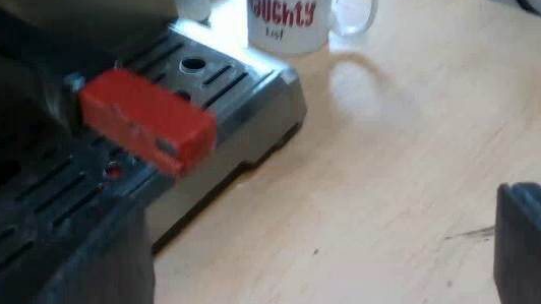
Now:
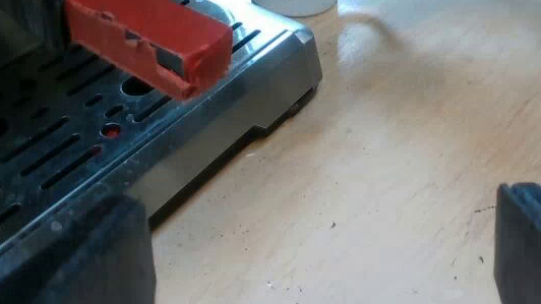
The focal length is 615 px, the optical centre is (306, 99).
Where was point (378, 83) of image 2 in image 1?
[360, 116]
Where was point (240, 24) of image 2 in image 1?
[230, 67]
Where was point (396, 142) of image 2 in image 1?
[374, 173]
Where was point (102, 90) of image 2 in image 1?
hidden
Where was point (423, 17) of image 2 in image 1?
[403, 50]
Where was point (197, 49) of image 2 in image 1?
[188, 137]
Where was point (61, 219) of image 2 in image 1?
hidden
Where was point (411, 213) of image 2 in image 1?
[385, 240]
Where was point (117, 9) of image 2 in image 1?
[122, 100]
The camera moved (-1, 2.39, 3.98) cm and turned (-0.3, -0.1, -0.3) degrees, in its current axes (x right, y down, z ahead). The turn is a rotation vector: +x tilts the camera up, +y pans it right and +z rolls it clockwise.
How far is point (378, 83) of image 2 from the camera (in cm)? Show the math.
Same point in image 1: (360, 116)
Lens distortion: small
Without the rotation = (360, 116) rotated by (0.3, 0.1, 0.3) degrees = (361, 113)
Parallax in y = 113 − 83 = 30 px
Pixels from centre = 113 − 99 = 14 px
Depth = (focal length × move down − pixels from centre × move ahead) ÷ parallax = (615 × 2.39 − 14 × 3.98) ÷ 30 = (1469.85 − 55.72) ÷ 30 = 1414.13 ÷ 30 = 47.1 cm
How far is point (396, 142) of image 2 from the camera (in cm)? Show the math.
Same point in image 1: (374, 173)
Lens distortion: small
Without the rotation = (374, 173) rotated by (0.3, 0.1, 0.3) degrees = (375, 170)
Parallax in y = 170 − 142 = 28 px
Pixels from centre = 170 − 99 = 71 px
Depth = (focal length × move down − pixels from centre × move ahead) ÷ parallax = (615 × 2.39 − 71 × 3.98) ÷ 28 = (1469.85 − 282.58) ÷ 28 = 1187.27 ÷ 28 = 42.4 cm
